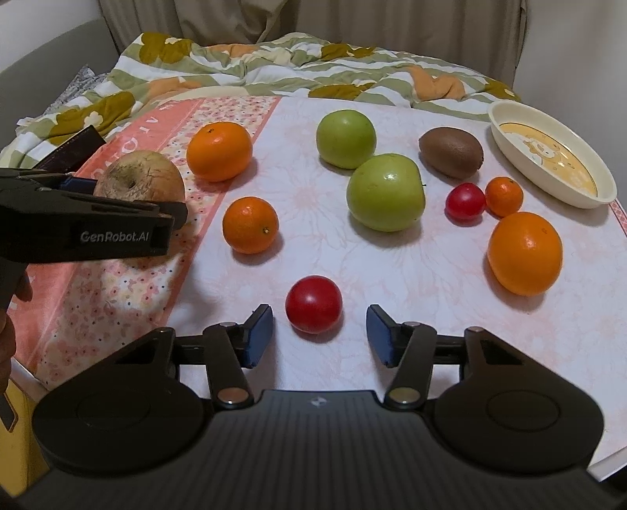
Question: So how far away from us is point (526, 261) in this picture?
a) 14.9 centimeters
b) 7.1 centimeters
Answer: a

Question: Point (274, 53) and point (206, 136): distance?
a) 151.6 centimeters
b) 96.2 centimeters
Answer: b

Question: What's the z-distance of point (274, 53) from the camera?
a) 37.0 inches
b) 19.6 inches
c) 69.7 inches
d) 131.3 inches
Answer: a

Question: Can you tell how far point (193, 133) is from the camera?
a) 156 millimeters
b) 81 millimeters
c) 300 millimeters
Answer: c

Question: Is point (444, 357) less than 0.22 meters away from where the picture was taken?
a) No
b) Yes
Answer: b

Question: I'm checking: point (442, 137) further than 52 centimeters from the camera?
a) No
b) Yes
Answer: a

